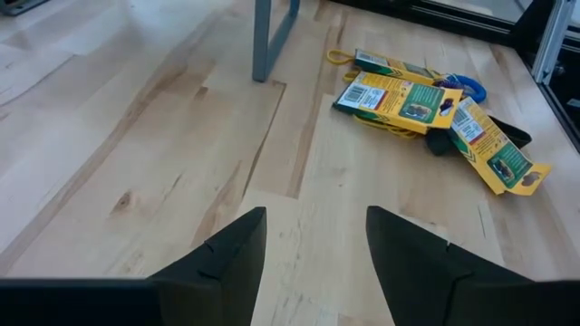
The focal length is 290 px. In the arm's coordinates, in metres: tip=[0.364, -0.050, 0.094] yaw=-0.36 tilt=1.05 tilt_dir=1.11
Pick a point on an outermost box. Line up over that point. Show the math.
Outermost box: pixel (497, 154)
Going straight down, the gripper lands at: (280, 300)
Gap right in the picture ≈ 0.213 m
Gap up in the picture ≈ 0.141 m
Picture right, in the arm's axes = (cos(yaw), sin(yaw)) = (cos(-0.36), sin(-0.36)) = (0.936, -0.352)
Picture up, in the arm's axes = (-sin(yaw), cos(yaw)) = (0.352, 0.936)
Move = gap right × picture right + gap up × picture up = 0.213 × (0.936, -0.352) + 0.141 × (0.352, 0.936) = (0.249, 0.057) m
New position = tip + move = (0.364, -0.050) + (0.249, 0.057) = (0.613, 0.007) m
Length of the move = √(0.249² + 0.057²) = 0.255 m
Lined up already (within 0.02 m)? 0.255 ≥ 0.02, so no
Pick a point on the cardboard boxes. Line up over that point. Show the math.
Cardboard boxes: pixel (401, 98)
Going straight down, the gripper lands at: (280, 300)
Gap right in the picture ≈ 0.121 m
Gap up in the picture ≈ 0.199 m
Picture right, in the arm's axes = (cos(yaw), sin(yaw)) = (cos(-0.36), sin(-0.36)) = (0.936, -0.352)
Picture up, in the arm's axes = (-sin(yaw), cos(yaw)) = (0.352, 0.936)
Move = gap right × picture right + gap up × picture up = 0.121 × (0.936, -0.352) + 0.199 × (0.352, 0.936) = (0.183, 0.144) m
New position = tip + move = (0.364, -0.050) + (0.183, 0.144) = (0.547, 0.094) m
Length of the move = √(0.183² + 0.144²) = 0.233 m
Lined up already (within 0.02 m)? 0.233 ≥ 0.02, so no
